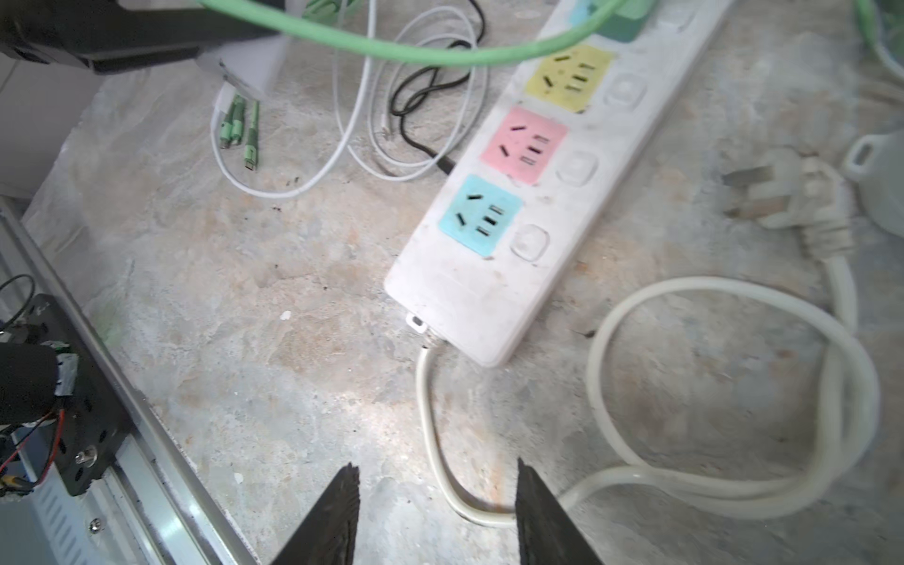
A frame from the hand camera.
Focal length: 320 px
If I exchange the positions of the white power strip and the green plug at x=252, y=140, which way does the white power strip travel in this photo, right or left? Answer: left
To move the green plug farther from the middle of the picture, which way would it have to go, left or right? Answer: left
